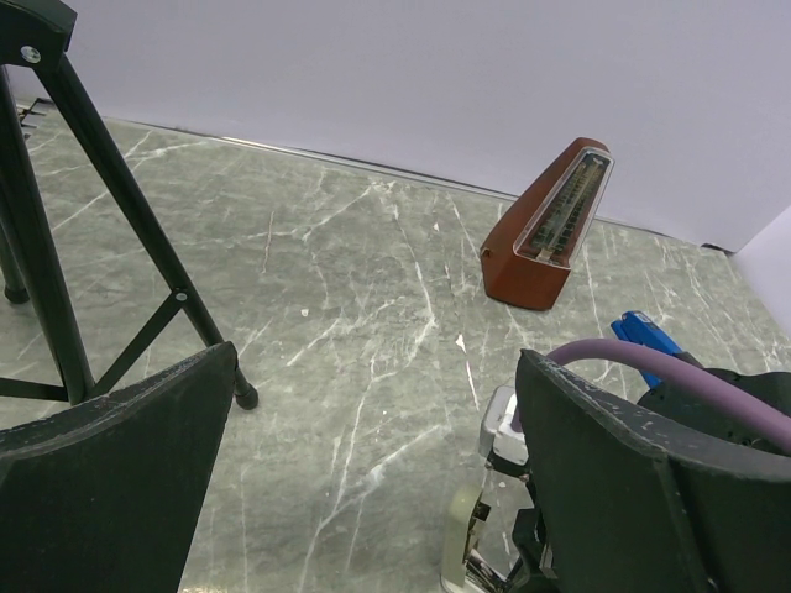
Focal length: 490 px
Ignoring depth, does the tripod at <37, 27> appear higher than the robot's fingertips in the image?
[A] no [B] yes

[B] yes

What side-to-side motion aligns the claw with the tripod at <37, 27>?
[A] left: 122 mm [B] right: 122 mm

[A] left: 122 mm

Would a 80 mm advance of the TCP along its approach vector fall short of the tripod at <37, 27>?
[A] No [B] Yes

[B] Yes

